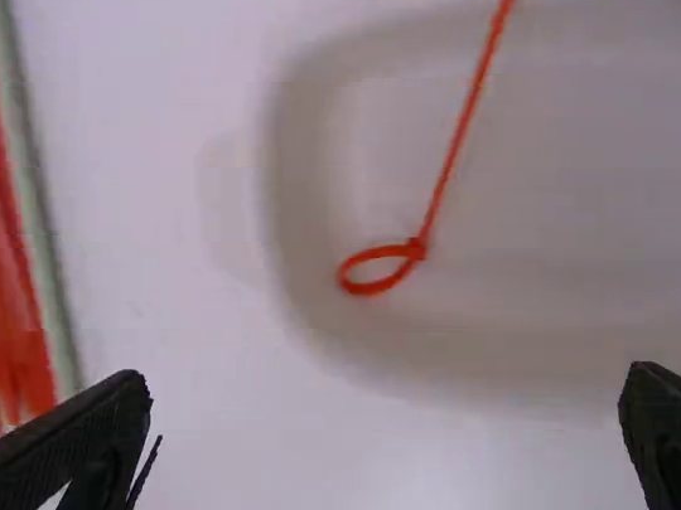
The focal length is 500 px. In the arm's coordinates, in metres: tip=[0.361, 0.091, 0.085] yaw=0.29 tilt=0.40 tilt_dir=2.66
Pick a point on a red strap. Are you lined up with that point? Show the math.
Red strap: at (411, 252)
Where the gripper would land: (472, 248)
Offset right in the image ≈ -0.026 m
Offset up in the image ≈ -0.003 m
Image right, in the arm's axes = (cos(yaw), sin(yaw)) = (cos(0.29), sin(0.29)) = (0.958, 0.286)
Image up, in the arm's axes = (-sin(yaw), cos(yaw)) = (-0.286, 0.958)
Move = offset right × image right + offset up × image up = -0.026 × (0.958, 0.286) + (-0.003) × (-0.286, 0.958) = (-0.024, -0.010) m
Target = tip + move = (0.361, 0.091) + (-0.024, -0.010) = (0.337, 0.081) m
Distance to move = √((-0.024)² + (-0.010)²) = 0.026 m
Lined up (within 0.02 m)? 0.026 ≥ 0.02, so no
